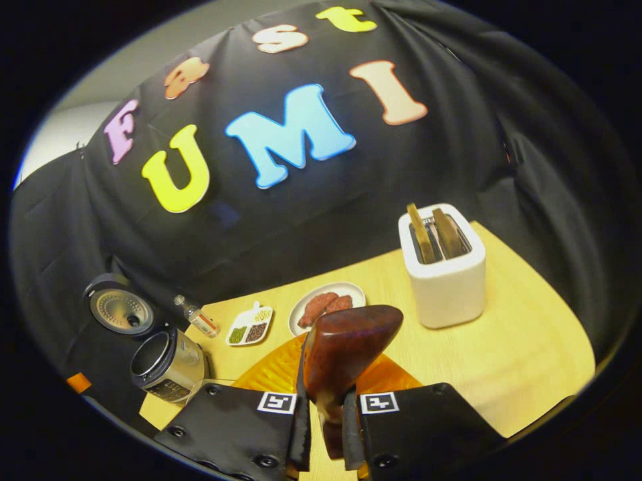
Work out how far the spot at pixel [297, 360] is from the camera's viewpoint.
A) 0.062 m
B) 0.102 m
B
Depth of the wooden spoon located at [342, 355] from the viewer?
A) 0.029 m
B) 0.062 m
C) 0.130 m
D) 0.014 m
B
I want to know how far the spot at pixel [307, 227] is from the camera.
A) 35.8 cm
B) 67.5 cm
B
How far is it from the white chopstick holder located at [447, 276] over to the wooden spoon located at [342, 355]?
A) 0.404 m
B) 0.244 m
B
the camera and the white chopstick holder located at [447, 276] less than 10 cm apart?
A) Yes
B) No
B
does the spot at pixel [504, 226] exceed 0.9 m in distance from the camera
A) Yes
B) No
B
